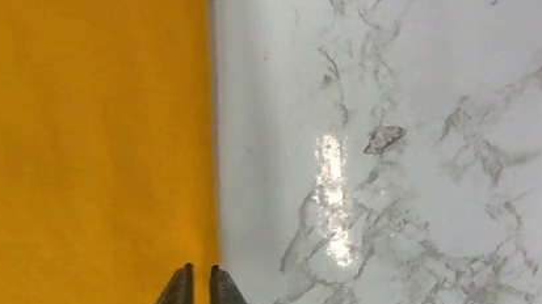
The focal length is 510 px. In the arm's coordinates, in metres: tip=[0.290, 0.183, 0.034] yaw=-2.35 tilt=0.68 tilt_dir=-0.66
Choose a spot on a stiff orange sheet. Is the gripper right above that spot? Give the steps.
Stiff orange sheet: pixel (3, 117)
Where the gripper would land: (208, 261)
Offset right in the picture ≈ -0.065 m
Offset up in the picture ≈ 0.047 m
Picture right, in the arm's axes = (cos(yaw), sin(yaw)) = (cos(-2.35), sin(-2.35)) = (-0.703, -0.711)
Picture up, in the arm's axes = (-sin(yaw), cos(yaw)) = (0.711, -0.703)
Move = offset right · picture right + offset up · picture up = -0.065 · (-0.703, -0.711) + 0.047 · (0.711, -0.703) = (0.079, 0.013) m
Target = tip + move = (0.290, 0.183) + (0.079, 0.013) = (0.369, 0.196) m
Length of the move = √(0.079² + 0.013²) = 0.080 m
Lined up (within 0.02 m)? 0.080 ≥ 0.02, so no
